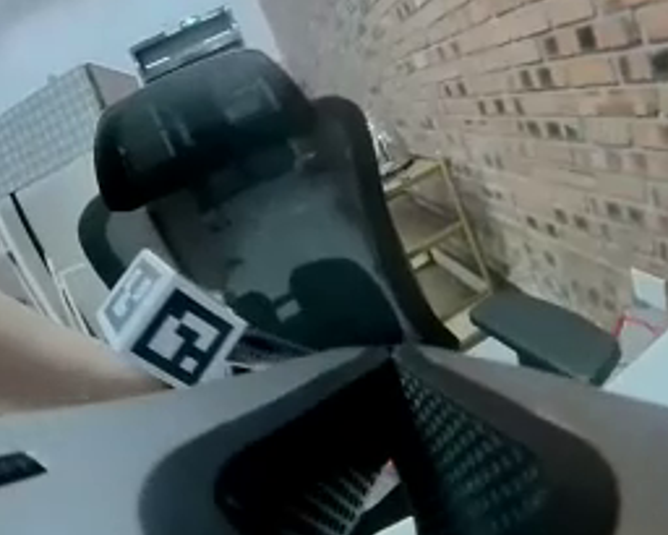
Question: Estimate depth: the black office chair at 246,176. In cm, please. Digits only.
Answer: 62.6

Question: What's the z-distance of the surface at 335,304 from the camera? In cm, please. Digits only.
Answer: 68.8

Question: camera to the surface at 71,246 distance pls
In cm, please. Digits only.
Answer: 249.5

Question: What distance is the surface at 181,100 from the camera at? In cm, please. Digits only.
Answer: 55.9

